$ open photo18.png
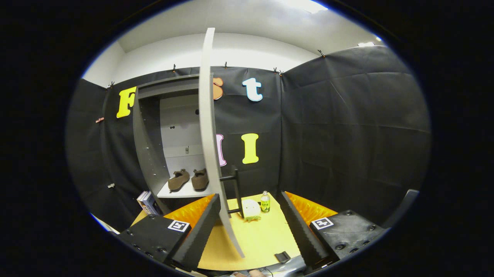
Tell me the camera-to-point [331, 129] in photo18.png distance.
Depth: 71.2 centimeters.
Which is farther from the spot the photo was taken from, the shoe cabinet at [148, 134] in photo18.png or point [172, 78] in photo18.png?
the shoe cabinet at [148, 134] in photo18.png
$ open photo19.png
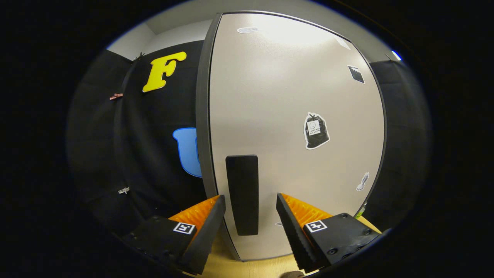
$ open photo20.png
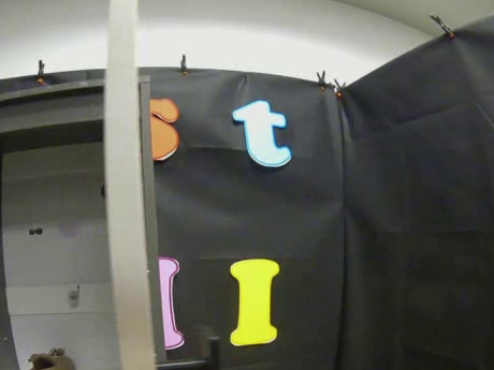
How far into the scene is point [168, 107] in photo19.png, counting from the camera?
Around 53.4 centimeters.
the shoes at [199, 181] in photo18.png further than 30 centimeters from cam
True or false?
True.
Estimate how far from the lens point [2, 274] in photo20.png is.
Roughly 62.5 centimeters.
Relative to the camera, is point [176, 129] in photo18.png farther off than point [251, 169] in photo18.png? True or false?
False.
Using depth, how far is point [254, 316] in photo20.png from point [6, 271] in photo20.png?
Roughly 72.5 centimeters.
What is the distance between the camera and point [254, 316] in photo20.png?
Somewhere near 100.2 centimeters.
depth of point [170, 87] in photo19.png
52.3 centimeters, roughly.
